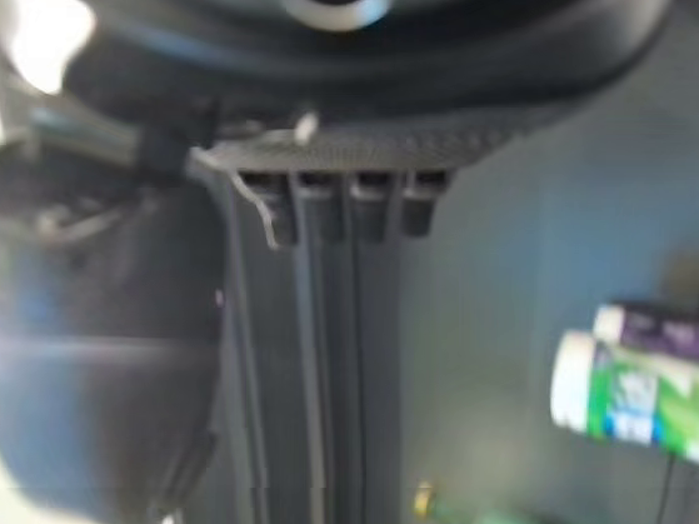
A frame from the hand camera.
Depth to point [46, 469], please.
Estimated at 7.0 centimeters.

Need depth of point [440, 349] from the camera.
Around 46.8 centimeters.

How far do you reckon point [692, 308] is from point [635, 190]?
Just about 10.2 centimeters.

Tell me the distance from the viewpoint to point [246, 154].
Roughly 7.4 centimeters from the viewpoint.

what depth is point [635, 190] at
Looks like 29.6 centimeters.

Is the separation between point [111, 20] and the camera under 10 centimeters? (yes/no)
Yes.

